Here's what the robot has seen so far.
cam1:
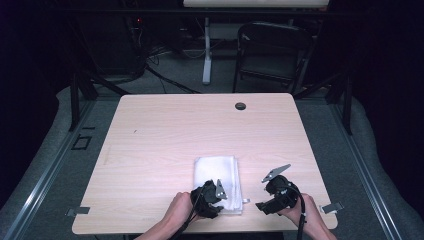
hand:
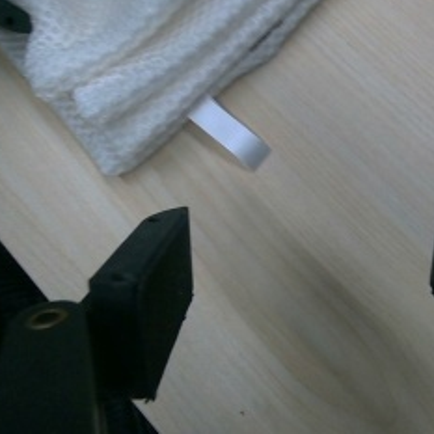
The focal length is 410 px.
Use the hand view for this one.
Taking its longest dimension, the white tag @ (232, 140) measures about 3.1 cm.
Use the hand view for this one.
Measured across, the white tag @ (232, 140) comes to 1.1 cm.
